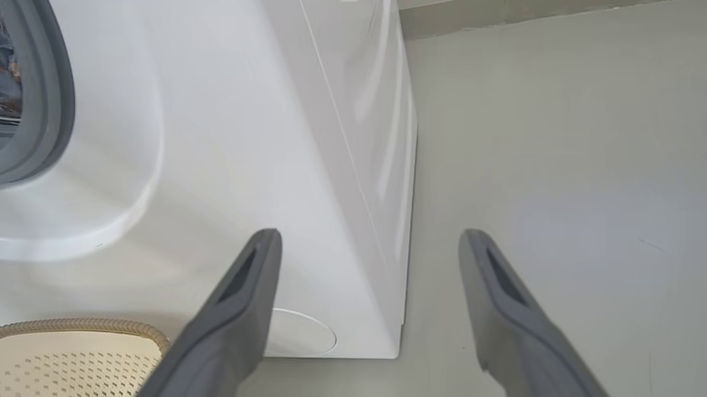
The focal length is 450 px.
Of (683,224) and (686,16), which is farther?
(686,16)

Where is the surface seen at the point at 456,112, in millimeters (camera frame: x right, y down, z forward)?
(179, -149, 763)

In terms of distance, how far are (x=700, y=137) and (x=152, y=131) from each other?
66.0 centimetres

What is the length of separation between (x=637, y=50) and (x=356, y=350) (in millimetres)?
720

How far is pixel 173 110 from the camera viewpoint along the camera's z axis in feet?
0.836

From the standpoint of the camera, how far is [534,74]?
2.594 ft

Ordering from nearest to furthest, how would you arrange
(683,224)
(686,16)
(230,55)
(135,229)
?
(230,55)
(135,229)
(683,224)
(686,16)

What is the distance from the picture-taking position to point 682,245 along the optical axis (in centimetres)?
47.6

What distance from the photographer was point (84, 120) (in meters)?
0.293

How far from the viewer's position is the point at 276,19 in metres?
0.215

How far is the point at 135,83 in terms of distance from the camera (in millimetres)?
261

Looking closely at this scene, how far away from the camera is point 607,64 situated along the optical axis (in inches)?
29.92

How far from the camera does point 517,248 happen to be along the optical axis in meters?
0.530

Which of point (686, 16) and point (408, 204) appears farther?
point (686, 16)

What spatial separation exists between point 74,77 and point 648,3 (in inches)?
41.43

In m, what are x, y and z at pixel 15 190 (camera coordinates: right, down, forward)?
(-0.275, -0.007, 0.360)

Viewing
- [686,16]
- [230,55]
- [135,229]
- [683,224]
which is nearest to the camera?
[230,55]

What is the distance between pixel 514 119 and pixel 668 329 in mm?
389

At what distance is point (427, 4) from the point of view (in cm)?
91.1

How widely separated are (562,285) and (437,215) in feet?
0.577

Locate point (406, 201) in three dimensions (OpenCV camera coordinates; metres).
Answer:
(0.066, 0.003, 0.551)

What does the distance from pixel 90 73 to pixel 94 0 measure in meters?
0.052

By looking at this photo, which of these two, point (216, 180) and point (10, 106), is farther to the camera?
point (10, 106)
